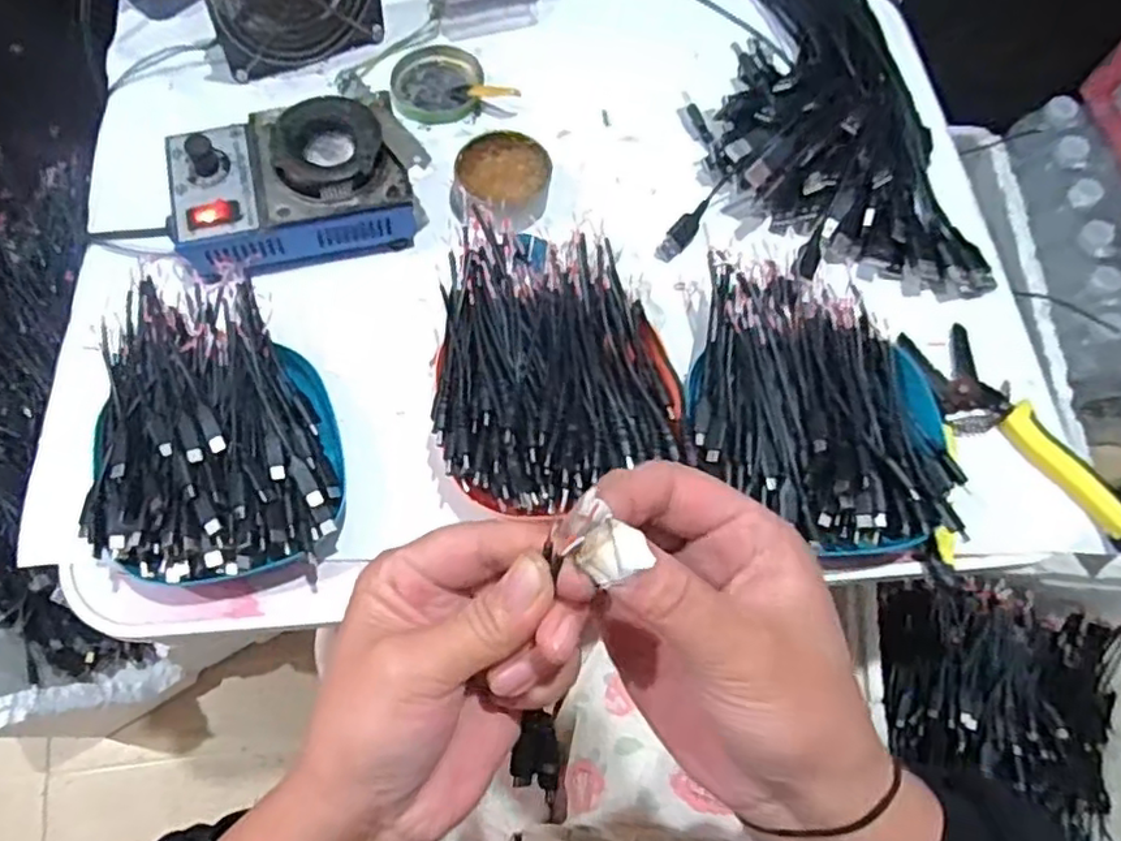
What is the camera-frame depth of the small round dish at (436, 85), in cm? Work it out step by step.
Edges: (389, 83), (484, 83)
True span parallel to the image plane ≈ 7.0 cm
Apparent span = 484 - 389 = 95 px
Focal length ≈ 780 px
Distance = focal length * true span / apparent span = 780 * 7.0 / 95 = 57.5 cm
